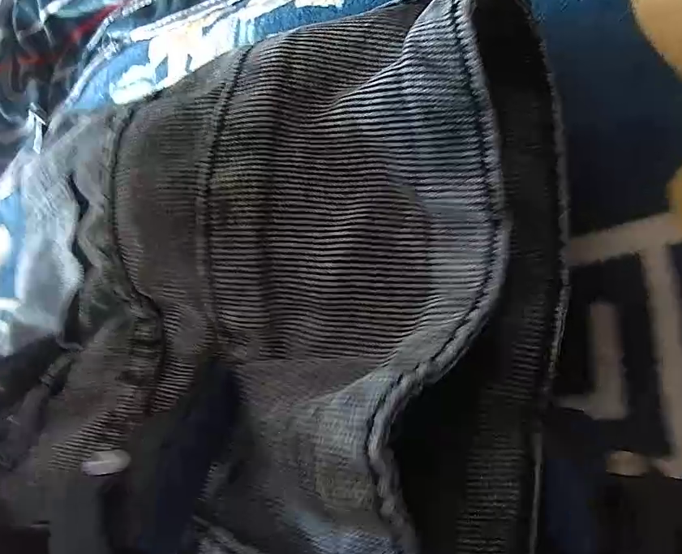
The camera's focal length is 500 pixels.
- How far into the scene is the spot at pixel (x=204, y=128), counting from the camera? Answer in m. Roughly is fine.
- Around 0.12 metres.
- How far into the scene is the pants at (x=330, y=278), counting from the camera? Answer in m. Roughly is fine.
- Around 0.11 metres.
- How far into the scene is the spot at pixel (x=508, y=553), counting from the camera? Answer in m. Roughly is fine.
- Around 0.08 metres.
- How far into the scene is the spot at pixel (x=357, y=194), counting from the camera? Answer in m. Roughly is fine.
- Around 0.10 metres.
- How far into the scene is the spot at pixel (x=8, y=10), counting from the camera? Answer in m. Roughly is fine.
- Around 0.39 metres.
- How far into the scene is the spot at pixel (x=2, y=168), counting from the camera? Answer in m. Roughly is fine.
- Around 0.41 metres.
